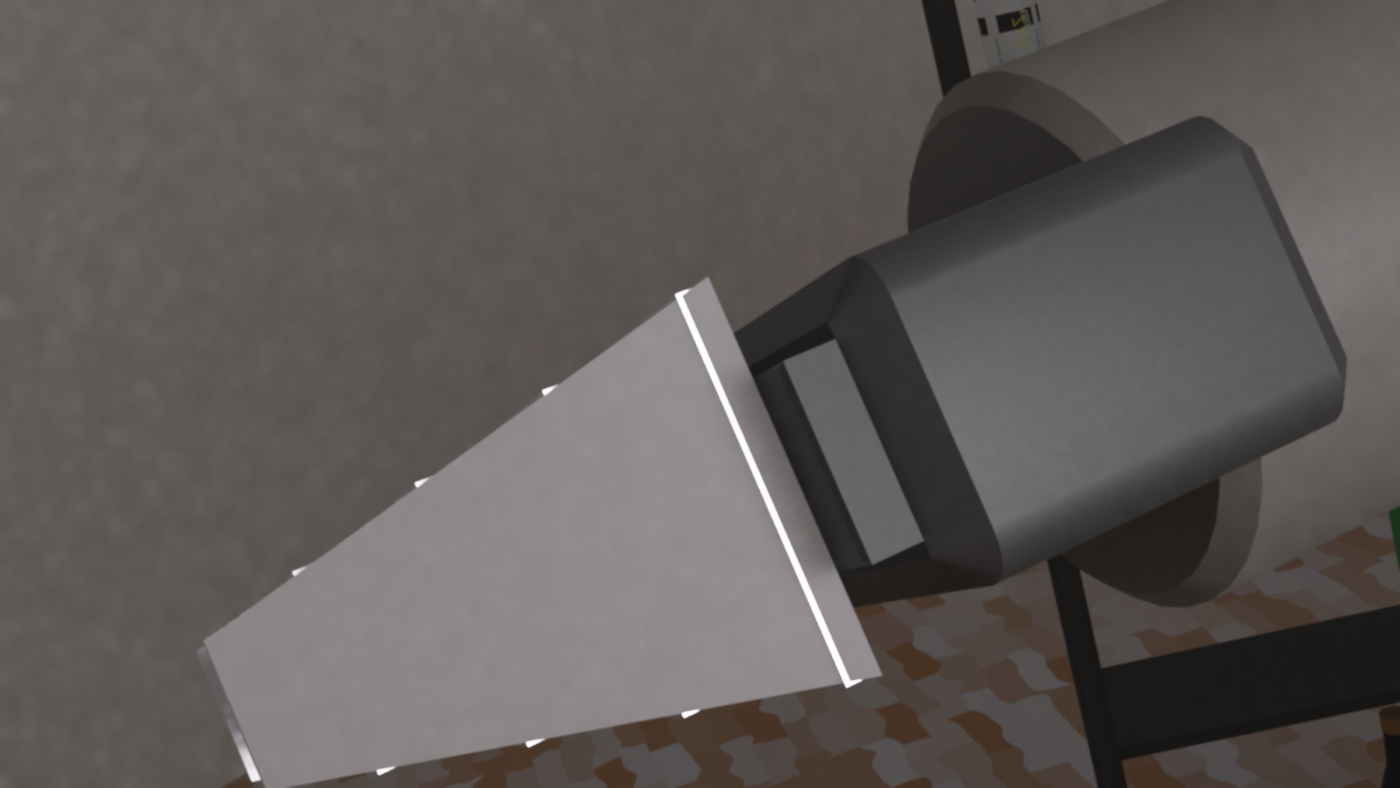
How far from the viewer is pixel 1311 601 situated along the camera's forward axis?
2.838 metres

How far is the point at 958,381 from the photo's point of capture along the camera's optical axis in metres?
0.162

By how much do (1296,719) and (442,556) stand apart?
1.788 meters

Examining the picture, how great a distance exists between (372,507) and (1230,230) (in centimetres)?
327.7

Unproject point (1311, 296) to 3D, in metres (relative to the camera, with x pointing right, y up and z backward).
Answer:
(0.054, 0.009, -0.174)

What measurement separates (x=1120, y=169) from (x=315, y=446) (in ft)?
10.546

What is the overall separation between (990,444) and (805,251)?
3.886 meters

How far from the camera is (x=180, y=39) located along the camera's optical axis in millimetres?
3134

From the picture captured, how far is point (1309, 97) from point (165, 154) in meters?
3.074

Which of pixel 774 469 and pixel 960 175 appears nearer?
pixel 774 469

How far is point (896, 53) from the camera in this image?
419.0 cm

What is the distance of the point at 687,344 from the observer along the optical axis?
0.169 metres

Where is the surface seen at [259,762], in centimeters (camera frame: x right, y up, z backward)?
(-4.0, -3.4, -18.1)

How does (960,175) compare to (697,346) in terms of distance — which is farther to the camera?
(960,175)

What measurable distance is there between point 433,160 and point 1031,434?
3.346 m

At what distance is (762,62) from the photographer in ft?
12.933

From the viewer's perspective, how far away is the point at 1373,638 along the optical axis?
1.942 meters

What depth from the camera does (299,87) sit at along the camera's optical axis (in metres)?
3.273

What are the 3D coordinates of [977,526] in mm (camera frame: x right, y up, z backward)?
(23, -11, -162)

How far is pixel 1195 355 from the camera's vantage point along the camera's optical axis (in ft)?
0.552
